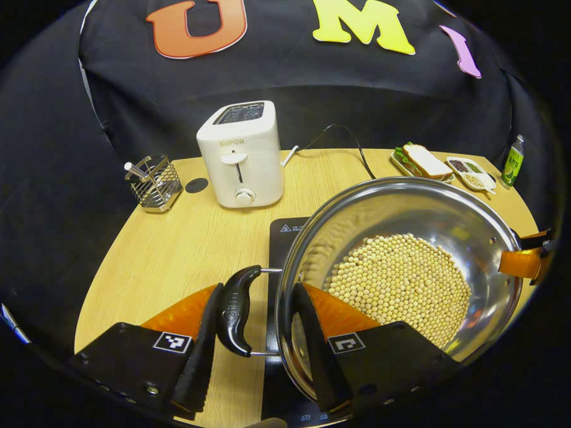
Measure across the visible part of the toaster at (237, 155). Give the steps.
Actual size ≈ 10.5 cm
Edge pixels: (203, 160), (279, 150)
Apparent size = sqrt((279 - 203)^2 + (160 - 150)^2) = 77 px
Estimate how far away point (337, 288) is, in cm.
16.4
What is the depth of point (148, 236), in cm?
29.3
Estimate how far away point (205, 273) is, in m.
0.238
